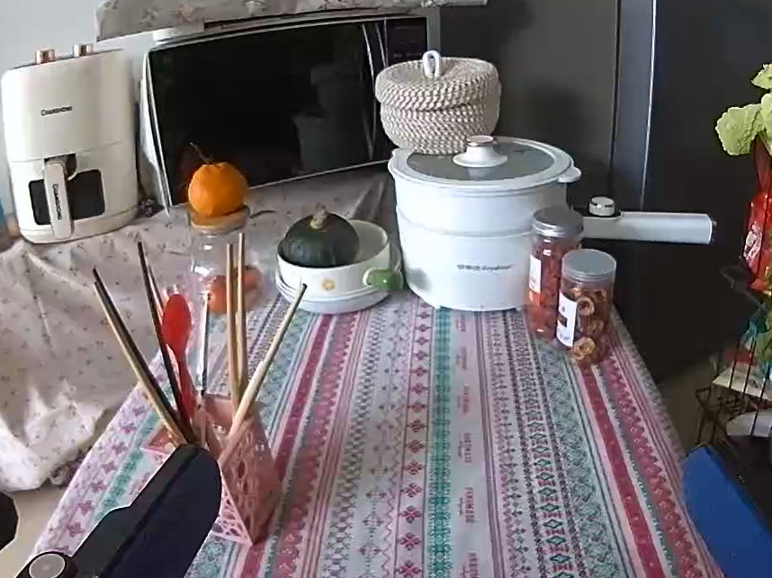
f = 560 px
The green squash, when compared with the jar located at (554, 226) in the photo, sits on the left.
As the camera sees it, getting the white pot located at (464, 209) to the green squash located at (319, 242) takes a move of 18 cm to the left, 3 cm down and 6 cm forward.
